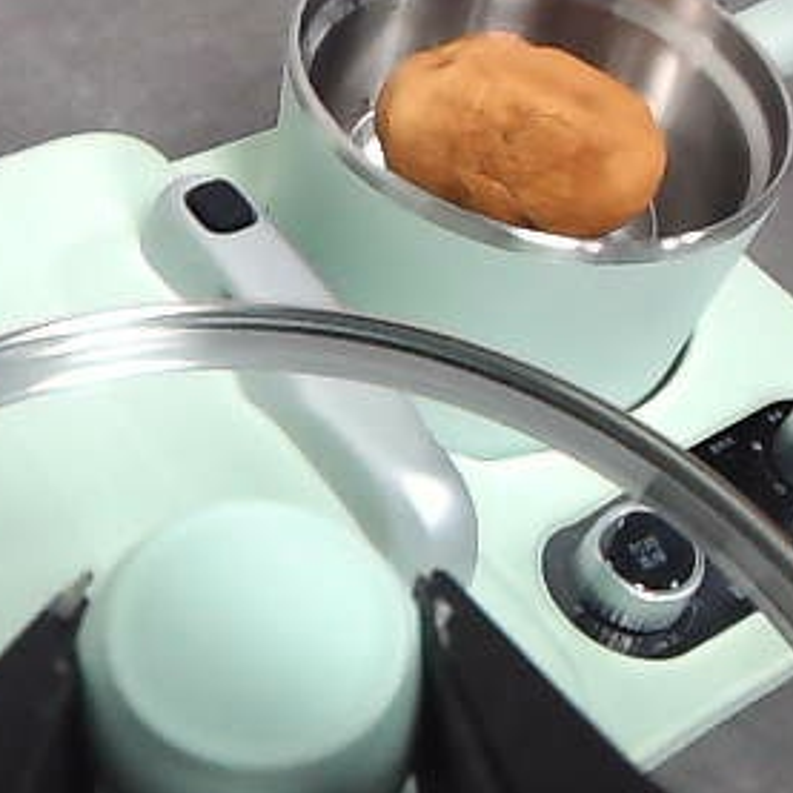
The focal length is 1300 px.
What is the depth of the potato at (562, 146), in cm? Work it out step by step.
Physical span: about 8.9 cm
Edges: (382, 86), (662, 179)
Span in the image = sqrt((662 - 382)^2 + (179 - 86)^2) = 295 px
Distance = focal length * physical span / span in the image = 1300 * 8.9 / 295 = 39.2 cm
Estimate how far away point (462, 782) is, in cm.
9.7
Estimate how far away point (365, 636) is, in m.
0.110
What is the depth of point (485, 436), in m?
0.390
